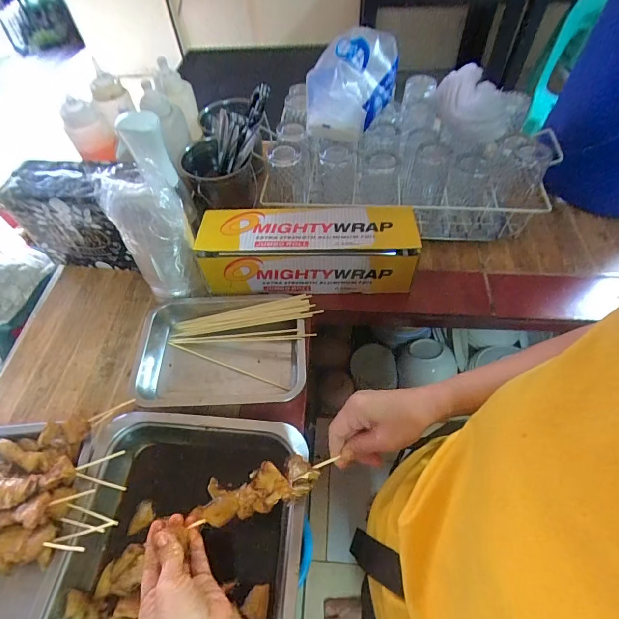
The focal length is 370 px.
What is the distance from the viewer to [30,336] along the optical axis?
2.103 ft

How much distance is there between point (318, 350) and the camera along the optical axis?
4.020ft

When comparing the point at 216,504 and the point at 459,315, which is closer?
the point at 216,504

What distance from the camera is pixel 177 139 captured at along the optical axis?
0.724 m

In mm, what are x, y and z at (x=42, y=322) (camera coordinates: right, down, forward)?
(-476, 23, 657)

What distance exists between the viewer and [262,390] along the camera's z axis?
0.564 metres

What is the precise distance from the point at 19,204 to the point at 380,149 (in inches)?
23.81

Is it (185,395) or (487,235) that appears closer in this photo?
(185,395)

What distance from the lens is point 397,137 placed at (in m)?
0.663

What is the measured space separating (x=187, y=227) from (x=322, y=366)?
753mm

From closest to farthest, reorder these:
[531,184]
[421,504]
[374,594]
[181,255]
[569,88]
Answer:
[421,504] → [374,594] → [181,255] → [531,184] → [569,88]

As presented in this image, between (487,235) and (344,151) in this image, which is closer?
(344,151)

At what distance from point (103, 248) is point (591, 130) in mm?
919

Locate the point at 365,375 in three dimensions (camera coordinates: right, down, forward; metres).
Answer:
(0.184, 0.216, 1.202)

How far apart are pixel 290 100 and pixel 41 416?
69.8 centimetres

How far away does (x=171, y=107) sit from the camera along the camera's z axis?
2.385 feet

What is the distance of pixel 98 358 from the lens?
0.609m

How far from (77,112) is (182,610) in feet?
2.349

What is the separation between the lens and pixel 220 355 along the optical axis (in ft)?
2.015

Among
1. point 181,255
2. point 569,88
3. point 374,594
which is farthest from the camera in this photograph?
point 569,88

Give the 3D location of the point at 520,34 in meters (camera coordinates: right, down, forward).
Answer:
(1.168, -1.520, 2.031)

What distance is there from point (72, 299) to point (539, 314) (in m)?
0.828

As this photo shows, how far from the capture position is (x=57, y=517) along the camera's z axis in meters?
0.435
